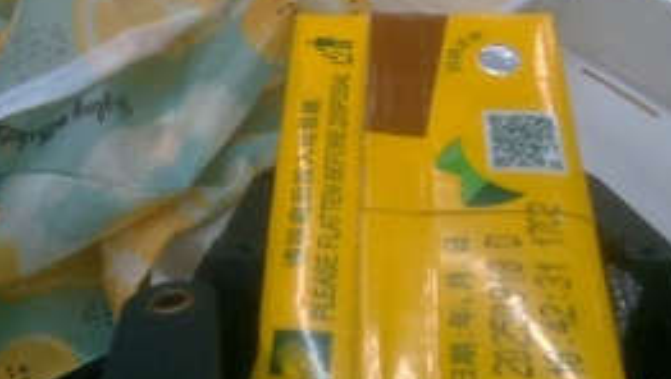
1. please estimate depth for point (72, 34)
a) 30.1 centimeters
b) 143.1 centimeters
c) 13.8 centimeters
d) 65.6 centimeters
c) 13.8 centimeters
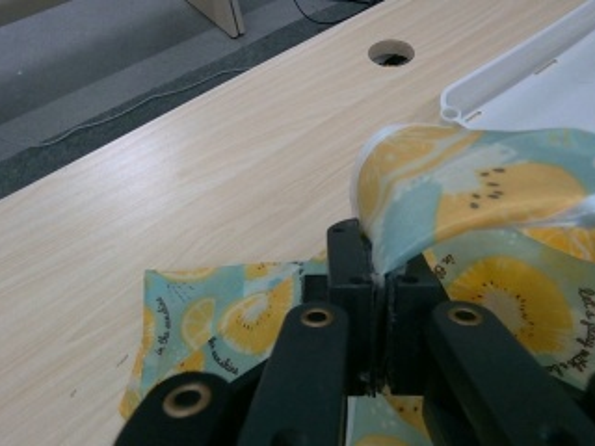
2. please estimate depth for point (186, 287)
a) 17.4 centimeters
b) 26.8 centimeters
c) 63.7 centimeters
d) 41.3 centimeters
b) 26.8 centimeters
